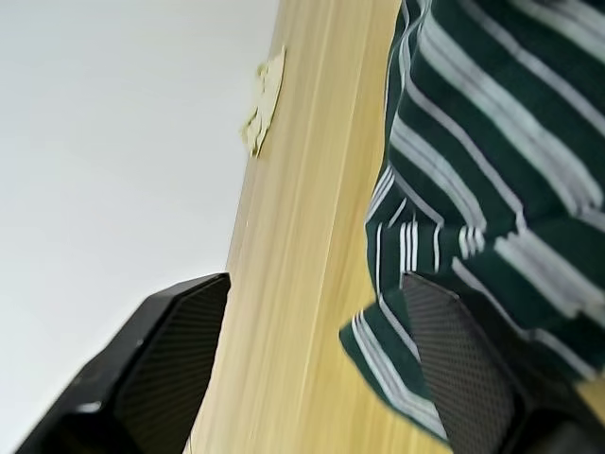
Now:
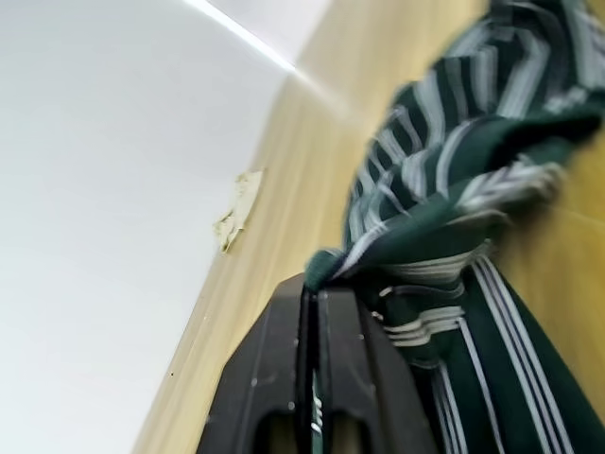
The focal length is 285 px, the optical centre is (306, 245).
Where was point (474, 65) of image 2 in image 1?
moved
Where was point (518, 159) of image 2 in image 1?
moved
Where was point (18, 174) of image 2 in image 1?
[40, 75]
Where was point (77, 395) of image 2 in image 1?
[151, 282]
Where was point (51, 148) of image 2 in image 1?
[63, 41]
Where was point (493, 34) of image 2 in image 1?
moved
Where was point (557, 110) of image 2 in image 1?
moved
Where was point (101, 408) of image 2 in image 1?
hidden
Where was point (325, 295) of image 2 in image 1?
on the gripper
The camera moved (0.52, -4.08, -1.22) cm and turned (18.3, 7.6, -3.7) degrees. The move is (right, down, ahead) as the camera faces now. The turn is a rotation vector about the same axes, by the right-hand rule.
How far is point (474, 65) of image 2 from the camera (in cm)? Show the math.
Match in image 1: it moved, so can't triangulate
Depth ≈ 10.8 cm
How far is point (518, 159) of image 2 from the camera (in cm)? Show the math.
Match in image 1: it moved, so can't triangulate
Depth ≈ 8.2 cm
